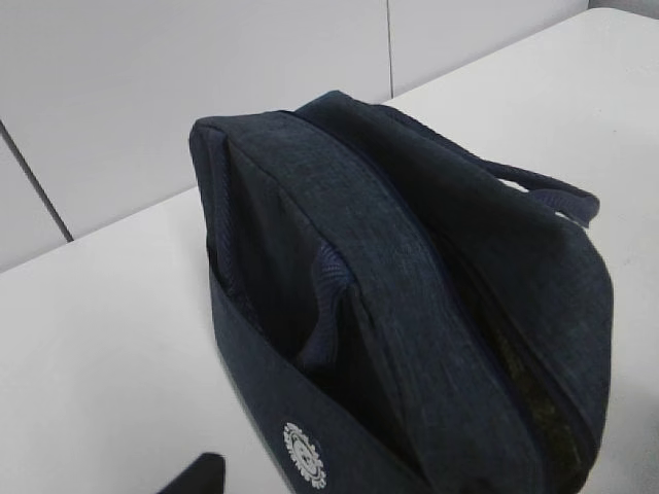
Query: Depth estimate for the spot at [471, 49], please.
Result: Close to 27 in.
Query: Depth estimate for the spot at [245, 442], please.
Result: Close to 13 in.
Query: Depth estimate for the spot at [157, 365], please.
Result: Close to 15 in.
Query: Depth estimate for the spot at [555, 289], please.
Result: Close to 7 in.
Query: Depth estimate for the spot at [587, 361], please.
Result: Close to 7 in.
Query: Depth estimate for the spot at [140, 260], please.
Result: Close to 18 in.
